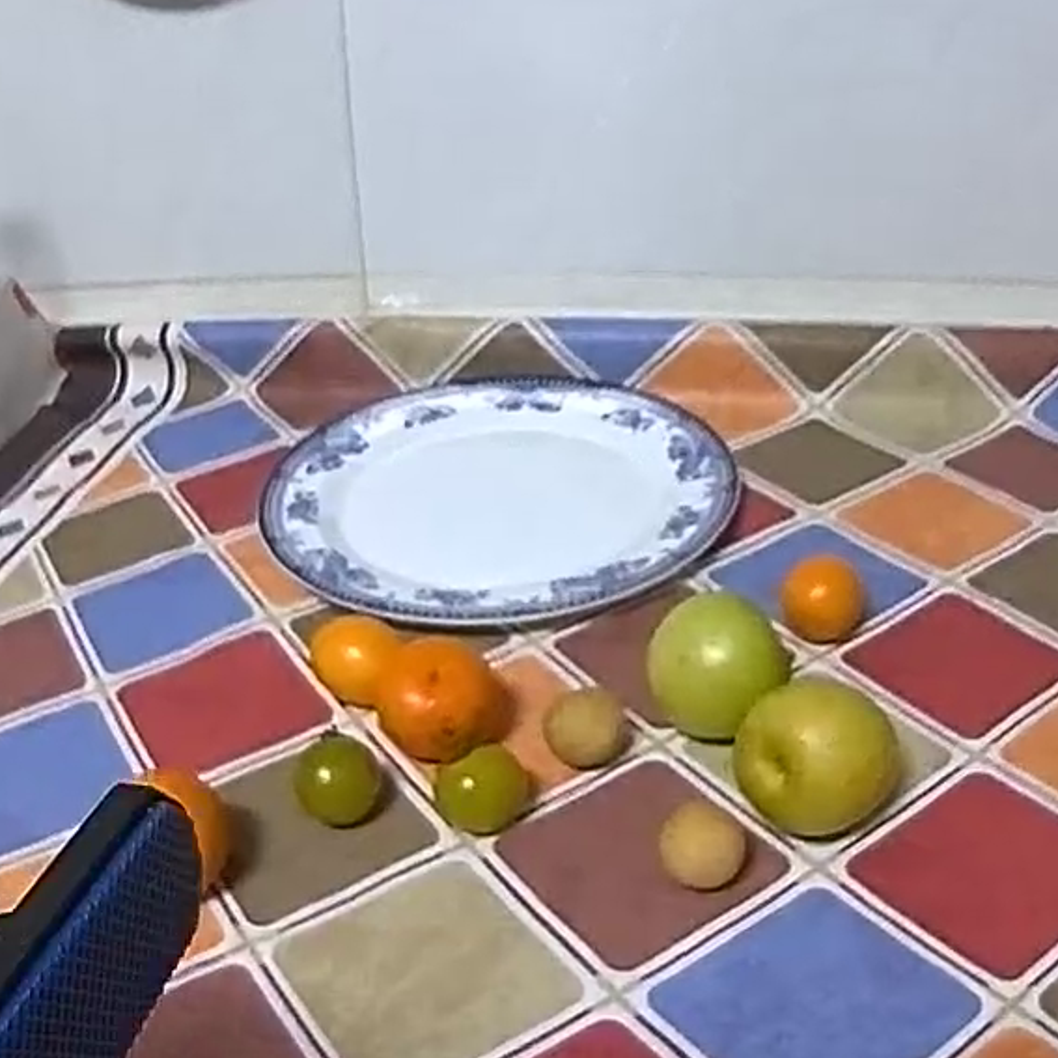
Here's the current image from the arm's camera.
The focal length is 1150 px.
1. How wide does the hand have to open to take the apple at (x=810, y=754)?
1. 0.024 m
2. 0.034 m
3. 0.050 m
3. 0.050 m
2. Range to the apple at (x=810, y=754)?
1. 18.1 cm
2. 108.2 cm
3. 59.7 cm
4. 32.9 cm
4. 32.9 cm
